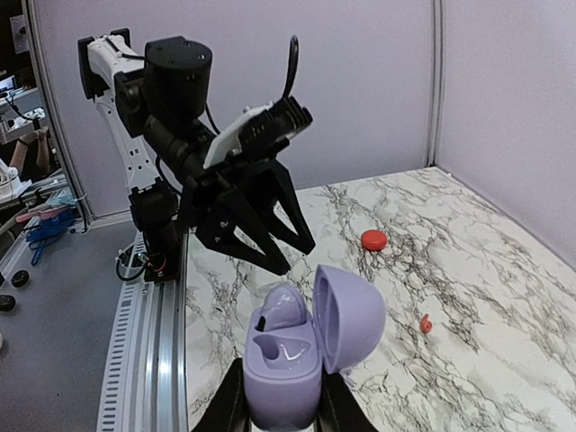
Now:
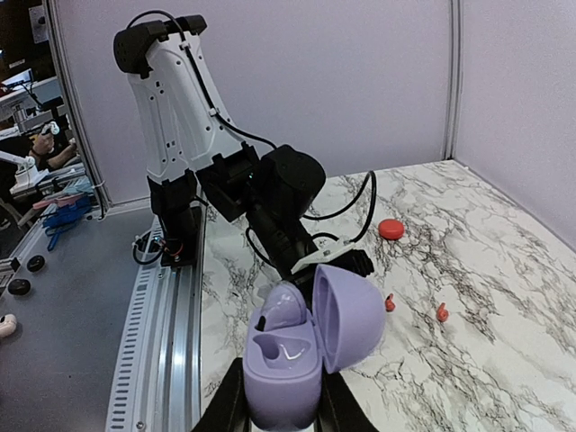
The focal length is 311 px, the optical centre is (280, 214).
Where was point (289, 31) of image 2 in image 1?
[270, 40]
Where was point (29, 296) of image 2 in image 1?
[14, 312]
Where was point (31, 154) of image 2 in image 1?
[13, 165]
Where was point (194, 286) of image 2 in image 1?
[178, 301]
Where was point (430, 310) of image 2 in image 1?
[414, 321]
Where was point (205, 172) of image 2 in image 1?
moved
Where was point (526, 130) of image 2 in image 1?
[509, 137]
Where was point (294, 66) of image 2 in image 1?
[275, 76]
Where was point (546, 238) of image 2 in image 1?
[530, 245]
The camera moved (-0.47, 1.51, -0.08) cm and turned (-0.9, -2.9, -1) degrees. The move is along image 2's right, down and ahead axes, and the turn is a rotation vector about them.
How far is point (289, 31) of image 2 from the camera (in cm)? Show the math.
Same point in image 1: (270, 40)
Lens distortion: too large to triangulate
Estimated depth ≈ 64.3 cm
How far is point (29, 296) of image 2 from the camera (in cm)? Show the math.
Same point in image 1: (14, 312)
Lens distortion: too large to triangulate
Estimated depth ≈ 48.0 cm
